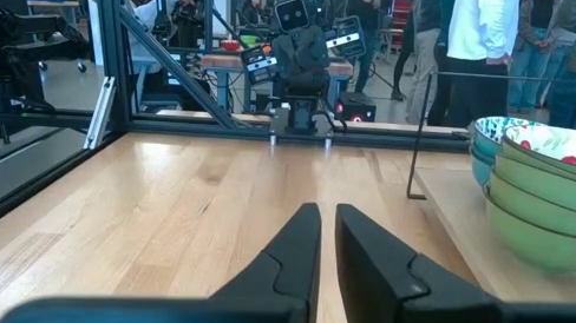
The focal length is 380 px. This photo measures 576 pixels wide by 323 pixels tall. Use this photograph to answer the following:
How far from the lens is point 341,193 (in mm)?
554

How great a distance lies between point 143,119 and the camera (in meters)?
0.801

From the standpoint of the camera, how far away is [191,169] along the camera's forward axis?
616 millimetres

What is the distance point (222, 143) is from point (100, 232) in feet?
1.134

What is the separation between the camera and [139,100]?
79.5 cm

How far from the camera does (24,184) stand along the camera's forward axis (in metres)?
0.522

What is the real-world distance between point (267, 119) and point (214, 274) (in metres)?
0.504

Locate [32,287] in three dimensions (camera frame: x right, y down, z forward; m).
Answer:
(-0.227, 0.112, 0.341)

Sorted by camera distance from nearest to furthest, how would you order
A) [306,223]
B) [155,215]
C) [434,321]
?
[434,321], [306,223], [155,215]

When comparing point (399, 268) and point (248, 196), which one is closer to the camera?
point (399, 268)

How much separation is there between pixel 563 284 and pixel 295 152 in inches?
18.33

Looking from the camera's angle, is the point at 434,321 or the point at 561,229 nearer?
the point at 434,321

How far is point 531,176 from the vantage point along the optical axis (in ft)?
1.010

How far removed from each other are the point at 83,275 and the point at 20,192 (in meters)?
0.219

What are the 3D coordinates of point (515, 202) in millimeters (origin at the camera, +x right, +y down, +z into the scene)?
(190, 34, 320)

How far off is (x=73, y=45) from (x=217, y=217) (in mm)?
510

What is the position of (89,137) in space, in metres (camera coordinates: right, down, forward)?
(-0.351, -0.043, 0.680)

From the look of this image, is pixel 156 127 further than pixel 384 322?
Yes

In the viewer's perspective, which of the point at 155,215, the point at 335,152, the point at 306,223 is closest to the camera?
the point at 306,223

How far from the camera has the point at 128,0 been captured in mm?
720

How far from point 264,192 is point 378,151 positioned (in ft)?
0.950

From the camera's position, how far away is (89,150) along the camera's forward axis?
66.3 cm

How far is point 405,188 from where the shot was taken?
58.4 cm
